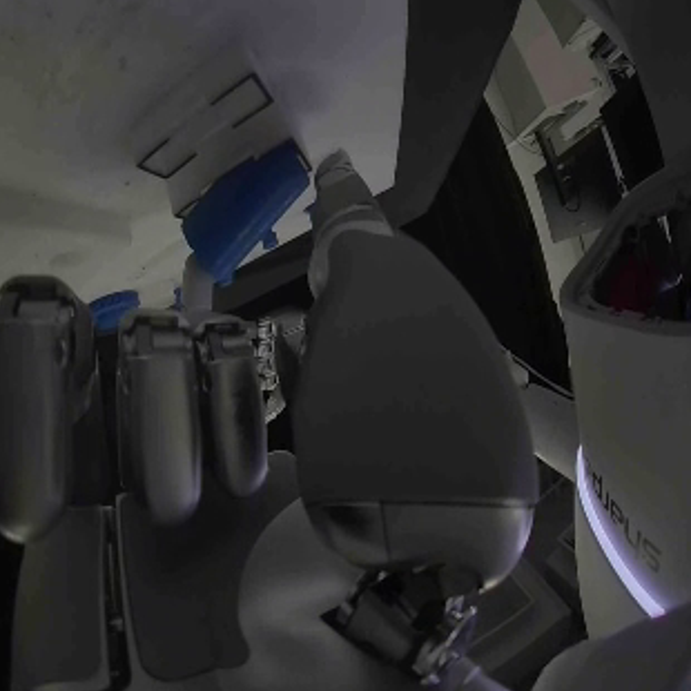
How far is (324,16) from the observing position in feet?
0.262

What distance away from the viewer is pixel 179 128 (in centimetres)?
8.2

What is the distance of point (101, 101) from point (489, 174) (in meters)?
1.437

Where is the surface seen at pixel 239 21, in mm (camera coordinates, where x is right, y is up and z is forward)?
(-29, 81, 66)

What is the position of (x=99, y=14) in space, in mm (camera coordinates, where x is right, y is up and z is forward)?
(-59, 67, 37)

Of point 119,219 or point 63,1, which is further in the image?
point 119,219

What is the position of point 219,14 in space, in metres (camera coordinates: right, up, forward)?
(-0.033, 0.079, 0.060)

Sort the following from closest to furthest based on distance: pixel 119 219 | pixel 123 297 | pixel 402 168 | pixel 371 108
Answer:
pixel 119 219 < pixel 371 108 < pixel 123 297 < pixel 402 168

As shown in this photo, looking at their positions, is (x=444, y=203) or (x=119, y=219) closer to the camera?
(x=119, y=219)

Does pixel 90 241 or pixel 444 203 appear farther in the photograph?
pixel 444 203

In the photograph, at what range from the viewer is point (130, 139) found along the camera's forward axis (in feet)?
0.275

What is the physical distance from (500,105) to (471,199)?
382 mm

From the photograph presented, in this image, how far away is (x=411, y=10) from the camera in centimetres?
9.3

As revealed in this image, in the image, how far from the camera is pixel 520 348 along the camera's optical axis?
129.4 cm

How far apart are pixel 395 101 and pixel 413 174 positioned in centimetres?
18.7

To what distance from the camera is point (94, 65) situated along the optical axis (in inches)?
1.91

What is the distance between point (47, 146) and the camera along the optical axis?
59mm

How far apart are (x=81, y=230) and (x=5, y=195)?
1.63 inches

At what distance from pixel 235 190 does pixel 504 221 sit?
138.9 cm

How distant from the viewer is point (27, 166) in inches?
2.29

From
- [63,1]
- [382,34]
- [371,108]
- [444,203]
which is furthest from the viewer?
[444,203]

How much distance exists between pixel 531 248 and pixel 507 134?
418 millimetres

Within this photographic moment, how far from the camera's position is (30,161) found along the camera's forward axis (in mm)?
57
